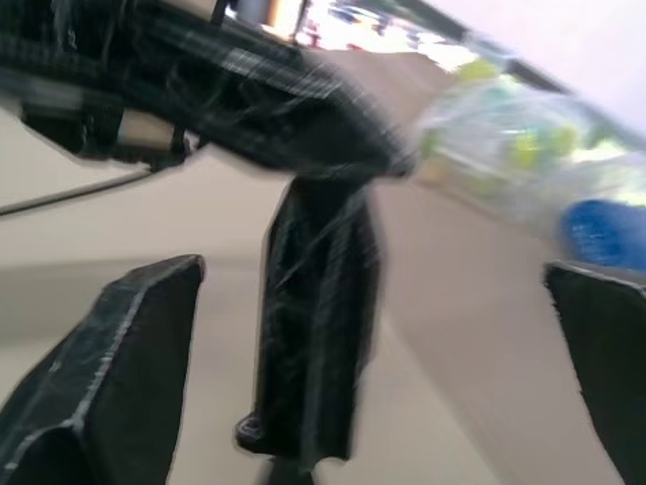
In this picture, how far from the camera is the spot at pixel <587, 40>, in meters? about 0.744 meters
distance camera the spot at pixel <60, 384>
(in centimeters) about 6.3 centimeters
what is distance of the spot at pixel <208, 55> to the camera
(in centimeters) about 11.0 centimeters
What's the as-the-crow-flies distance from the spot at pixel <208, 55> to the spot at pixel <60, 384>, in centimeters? about 7.2 centimeters
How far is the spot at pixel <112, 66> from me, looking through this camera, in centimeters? about 11.1 centimeters
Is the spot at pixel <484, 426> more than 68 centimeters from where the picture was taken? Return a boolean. false
